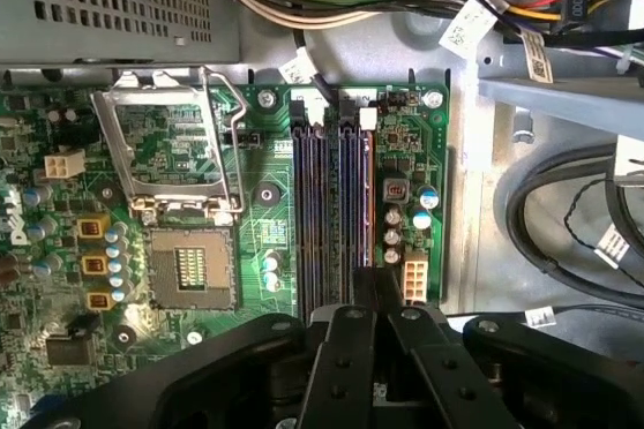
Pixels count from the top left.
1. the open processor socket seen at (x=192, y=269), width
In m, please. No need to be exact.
~0.04 m
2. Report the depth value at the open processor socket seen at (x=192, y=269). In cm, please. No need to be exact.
~22 cm
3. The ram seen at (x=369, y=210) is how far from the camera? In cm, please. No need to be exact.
~19 cm
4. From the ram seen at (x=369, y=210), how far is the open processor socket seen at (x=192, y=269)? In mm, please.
~91 mm
